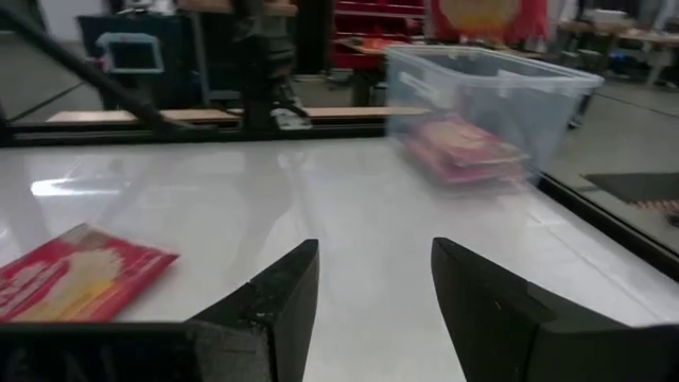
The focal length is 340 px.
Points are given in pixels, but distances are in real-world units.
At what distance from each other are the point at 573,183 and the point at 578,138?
1124 millimetres

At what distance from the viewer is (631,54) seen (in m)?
4.868

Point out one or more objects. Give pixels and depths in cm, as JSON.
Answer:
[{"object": "bin", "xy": [477, 96], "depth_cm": 34.8}]

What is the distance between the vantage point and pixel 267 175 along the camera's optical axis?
44.5 centimetres

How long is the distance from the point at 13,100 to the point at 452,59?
146.23 inches

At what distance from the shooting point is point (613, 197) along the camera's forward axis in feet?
7.573

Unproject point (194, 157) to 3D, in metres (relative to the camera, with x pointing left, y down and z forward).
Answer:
(0.204, -0.048, 0.478)

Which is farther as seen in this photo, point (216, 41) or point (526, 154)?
point (216, 41)

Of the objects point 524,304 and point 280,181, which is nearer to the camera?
point 524,304

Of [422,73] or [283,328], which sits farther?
[422,73]

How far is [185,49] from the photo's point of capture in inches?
90.47

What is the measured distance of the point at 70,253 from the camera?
27.2 centimetres

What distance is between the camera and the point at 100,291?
0.243 meters

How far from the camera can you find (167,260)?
28.0cm

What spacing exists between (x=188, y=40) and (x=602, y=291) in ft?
8.550

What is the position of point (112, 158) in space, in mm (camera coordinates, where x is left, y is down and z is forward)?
(307, -45, 458)

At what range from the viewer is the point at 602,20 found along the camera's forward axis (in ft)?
9.899

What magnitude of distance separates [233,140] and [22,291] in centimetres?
33.6
